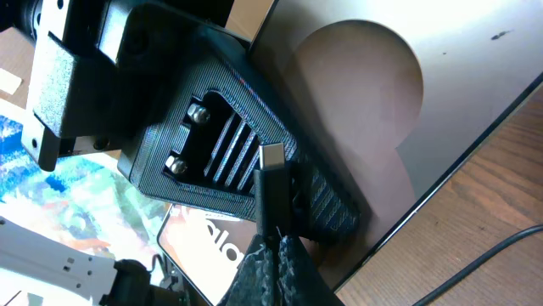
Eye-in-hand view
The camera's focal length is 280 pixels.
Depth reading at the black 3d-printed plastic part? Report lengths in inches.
4.0 inches or so.
